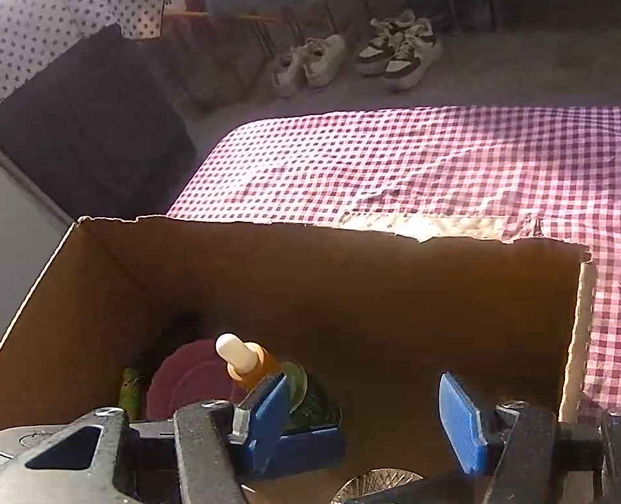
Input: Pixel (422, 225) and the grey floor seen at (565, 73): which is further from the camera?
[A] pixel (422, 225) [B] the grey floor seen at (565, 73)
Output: [B]
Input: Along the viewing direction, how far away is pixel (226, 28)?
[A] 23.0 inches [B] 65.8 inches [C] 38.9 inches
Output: [B]
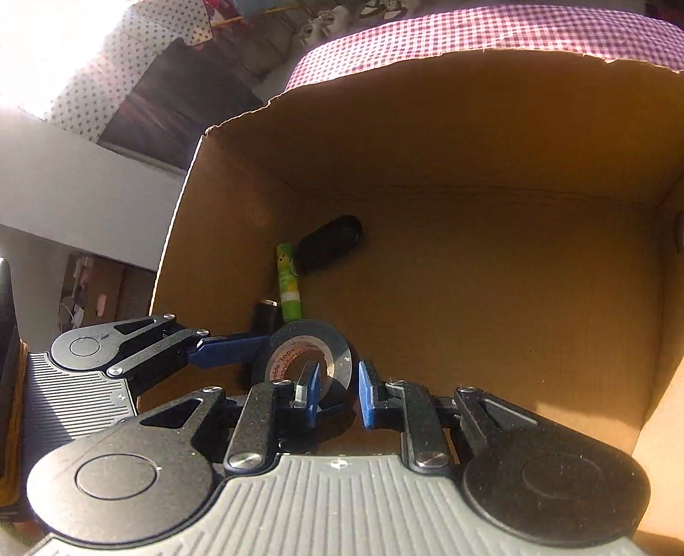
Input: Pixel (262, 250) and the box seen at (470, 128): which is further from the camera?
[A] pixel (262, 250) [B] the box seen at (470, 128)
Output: [A]
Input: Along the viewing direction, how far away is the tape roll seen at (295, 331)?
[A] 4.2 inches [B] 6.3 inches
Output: [B]
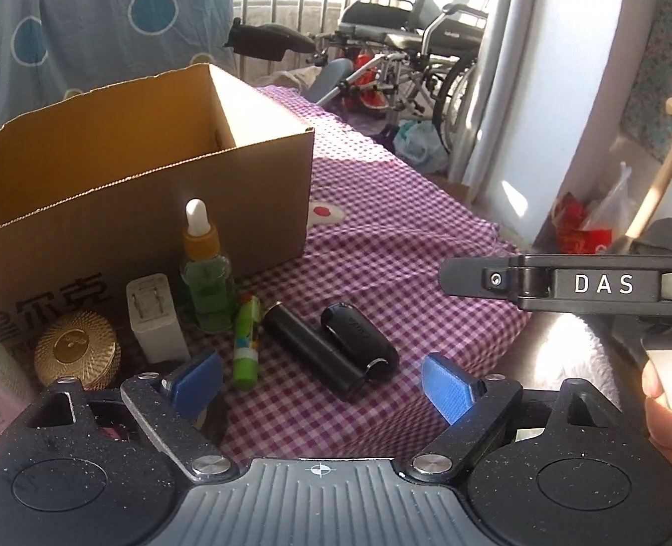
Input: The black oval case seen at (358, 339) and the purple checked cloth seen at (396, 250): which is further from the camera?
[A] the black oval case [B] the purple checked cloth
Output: [B]
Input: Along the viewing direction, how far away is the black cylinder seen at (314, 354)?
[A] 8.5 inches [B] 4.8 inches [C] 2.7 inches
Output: [A]
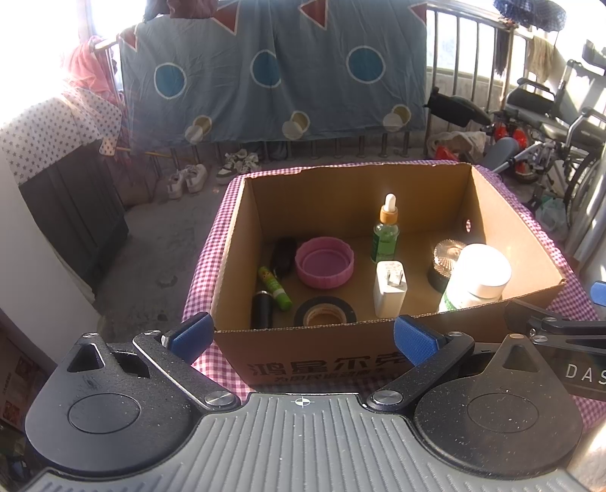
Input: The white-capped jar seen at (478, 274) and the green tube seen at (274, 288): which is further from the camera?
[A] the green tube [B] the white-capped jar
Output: [A]
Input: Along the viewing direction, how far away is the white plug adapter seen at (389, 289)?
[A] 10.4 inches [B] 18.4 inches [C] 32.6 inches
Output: [A]
